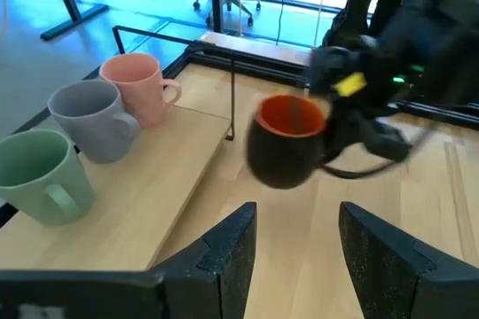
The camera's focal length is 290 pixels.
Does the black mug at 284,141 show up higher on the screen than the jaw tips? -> yes
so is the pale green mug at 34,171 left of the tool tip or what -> yes
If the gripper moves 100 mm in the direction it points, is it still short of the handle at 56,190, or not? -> yes
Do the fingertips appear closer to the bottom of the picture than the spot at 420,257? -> no
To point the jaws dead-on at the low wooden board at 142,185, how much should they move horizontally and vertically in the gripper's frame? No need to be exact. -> left: 20 cm and down: 12 cm
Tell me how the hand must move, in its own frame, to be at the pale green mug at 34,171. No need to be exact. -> left: 31 cm, down: 8 cm and forward: 24 cm
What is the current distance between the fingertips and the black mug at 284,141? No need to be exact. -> 23 cm
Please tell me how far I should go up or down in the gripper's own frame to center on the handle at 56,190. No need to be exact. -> down: 9 cm
